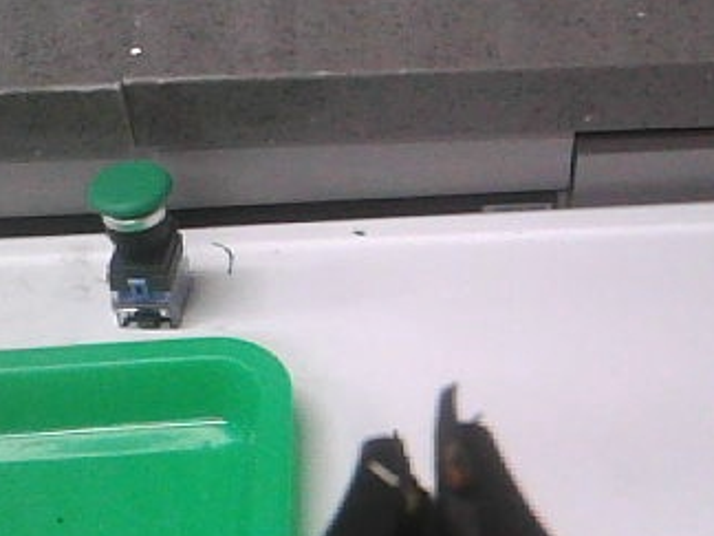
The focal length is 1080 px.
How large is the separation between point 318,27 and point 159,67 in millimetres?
85

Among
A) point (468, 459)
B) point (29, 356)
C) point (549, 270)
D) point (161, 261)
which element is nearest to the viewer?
point (468, 459)

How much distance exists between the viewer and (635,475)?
453 mm

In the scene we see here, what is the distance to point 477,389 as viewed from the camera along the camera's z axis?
494 millimetres

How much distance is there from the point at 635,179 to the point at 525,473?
0.671 feet

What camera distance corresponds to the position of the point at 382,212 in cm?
60.0

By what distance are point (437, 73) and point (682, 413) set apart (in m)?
0.20

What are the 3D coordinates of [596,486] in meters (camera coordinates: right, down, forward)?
(0.099, 0.090, 0.450)

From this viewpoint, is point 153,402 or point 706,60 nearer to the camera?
point 153,402

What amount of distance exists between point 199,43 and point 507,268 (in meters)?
0.20

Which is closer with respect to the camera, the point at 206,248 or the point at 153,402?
the point at 153,402

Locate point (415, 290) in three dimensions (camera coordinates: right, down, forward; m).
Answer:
(0.030, 0.011, 0.547)

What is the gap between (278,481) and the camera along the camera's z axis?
0.43 meters

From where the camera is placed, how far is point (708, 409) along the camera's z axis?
47.7 cm

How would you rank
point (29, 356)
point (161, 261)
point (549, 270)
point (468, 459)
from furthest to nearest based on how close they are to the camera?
point (549, 270) > point (161, 261) > point (29, 356) > point (468, 459)

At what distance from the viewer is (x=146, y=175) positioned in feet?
1.66

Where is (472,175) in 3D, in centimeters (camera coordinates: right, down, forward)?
(6.3, -5.0, 58.4)

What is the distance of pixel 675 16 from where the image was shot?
1.830 ft

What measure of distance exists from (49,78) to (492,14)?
22.8 cm

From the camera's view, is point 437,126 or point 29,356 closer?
point 29,356

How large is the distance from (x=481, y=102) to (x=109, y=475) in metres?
0.25

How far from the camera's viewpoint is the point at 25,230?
0.60 m

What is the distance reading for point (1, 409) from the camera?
1.571ft
